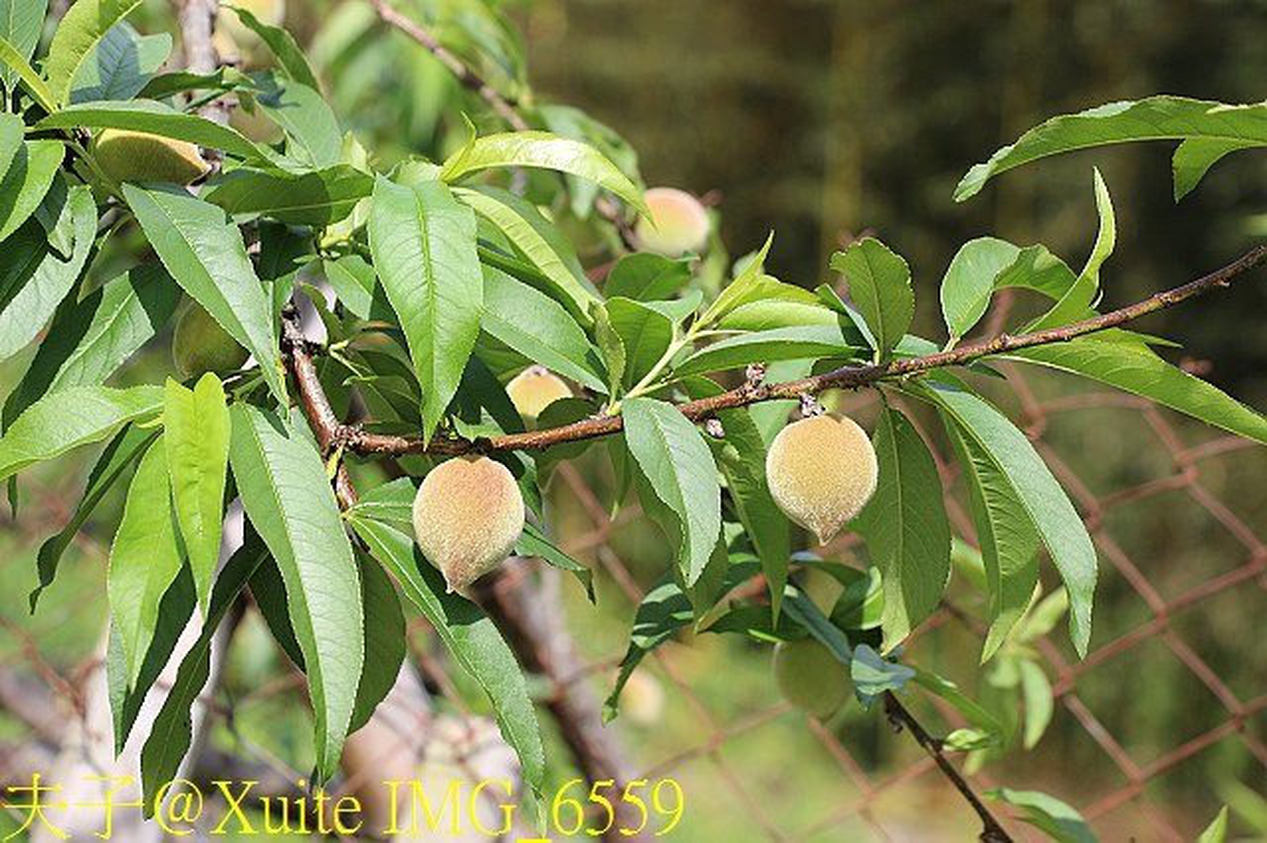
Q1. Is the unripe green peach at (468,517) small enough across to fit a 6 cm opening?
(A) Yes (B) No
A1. A

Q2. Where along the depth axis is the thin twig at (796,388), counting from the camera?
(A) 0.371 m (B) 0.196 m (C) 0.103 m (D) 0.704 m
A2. D

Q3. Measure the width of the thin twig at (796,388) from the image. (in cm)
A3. 0.5 cm

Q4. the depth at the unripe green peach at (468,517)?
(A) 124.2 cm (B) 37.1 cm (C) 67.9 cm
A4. C

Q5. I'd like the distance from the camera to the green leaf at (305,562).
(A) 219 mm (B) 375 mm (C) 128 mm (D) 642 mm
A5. D

